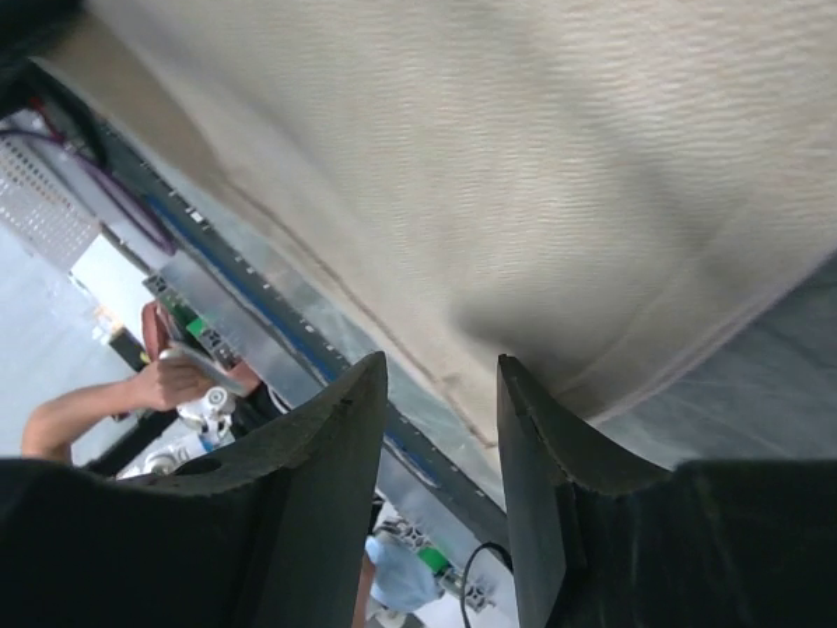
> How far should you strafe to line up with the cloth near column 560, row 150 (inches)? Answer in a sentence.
The lateral move that lines the hand up with the cloth near column 560, row 150 is 0.9 inches right.
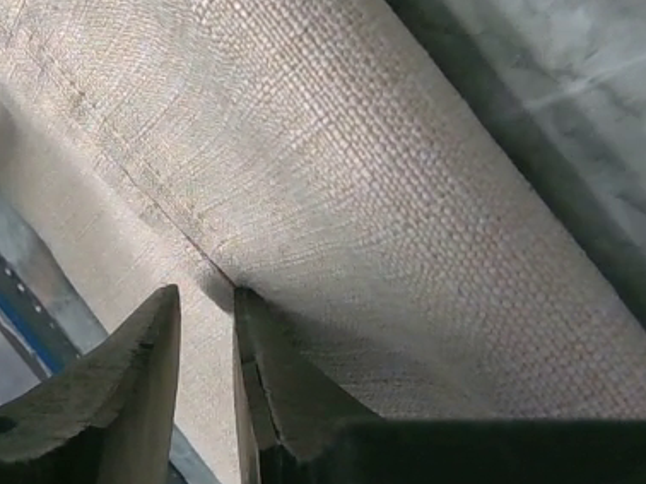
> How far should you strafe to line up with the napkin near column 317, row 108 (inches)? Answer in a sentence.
The lateral move that lines the hand up with the napkin near column 317, row 108 is 0.7 inches right.
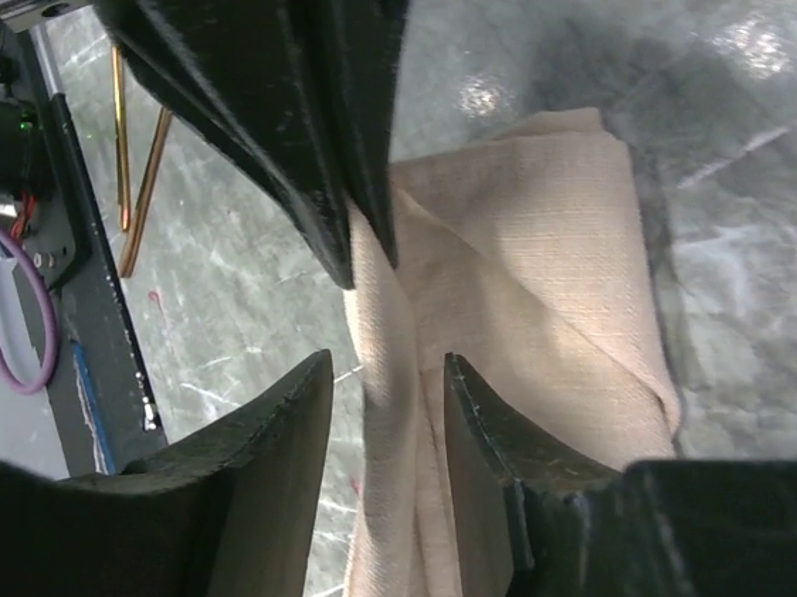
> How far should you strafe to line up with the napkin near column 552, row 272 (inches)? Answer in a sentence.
The lateral move that lines the hand up with the napkin near column 552, row 272 is 1.8 inches right.
